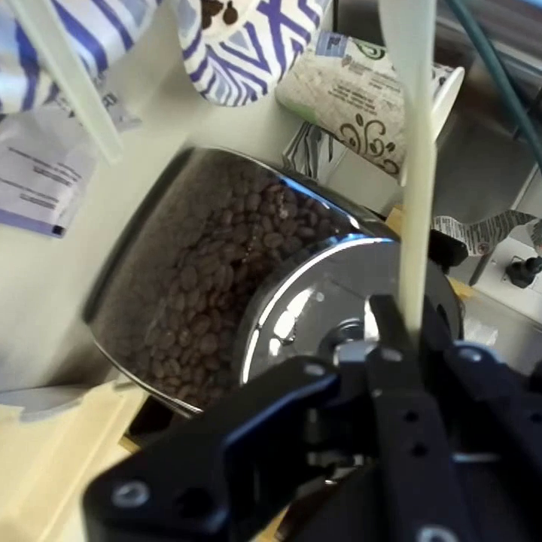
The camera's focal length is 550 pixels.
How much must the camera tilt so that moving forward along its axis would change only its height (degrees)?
76
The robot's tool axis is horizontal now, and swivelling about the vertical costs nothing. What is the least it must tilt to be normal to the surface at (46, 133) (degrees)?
62
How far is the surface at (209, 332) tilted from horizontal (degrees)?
79
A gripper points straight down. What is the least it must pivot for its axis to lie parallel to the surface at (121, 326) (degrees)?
30
